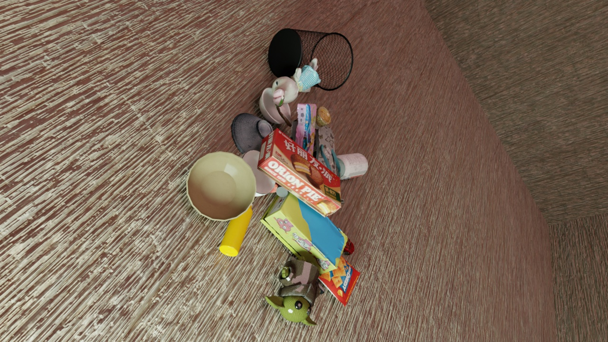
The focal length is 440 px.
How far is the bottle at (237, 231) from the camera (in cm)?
99.7
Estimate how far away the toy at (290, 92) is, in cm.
120.1
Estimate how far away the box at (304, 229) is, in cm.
112.6
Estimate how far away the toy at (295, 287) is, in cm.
104.9
